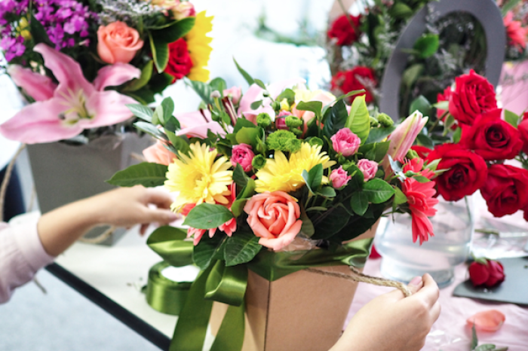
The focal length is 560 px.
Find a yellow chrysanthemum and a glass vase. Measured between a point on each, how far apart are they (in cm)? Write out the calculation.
Yellow chrysanthemum: at (290, 169), depth ≈ 66.7 cm
Glass vase: at (431, 250), depth ≈ 97.3 cm
Gap across the image ≈ 29.0 cm
Depth gap = 97.3 - 66.7 = 30.6 cm
Straight-line distance = √(gap across the image² + depth gap²) = √(29.0² + 30.6²) = 42.2 cm
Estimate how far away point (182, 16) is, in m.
1.017
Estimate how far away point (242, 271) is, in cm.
74.5
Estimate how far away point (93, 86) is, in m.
1.023
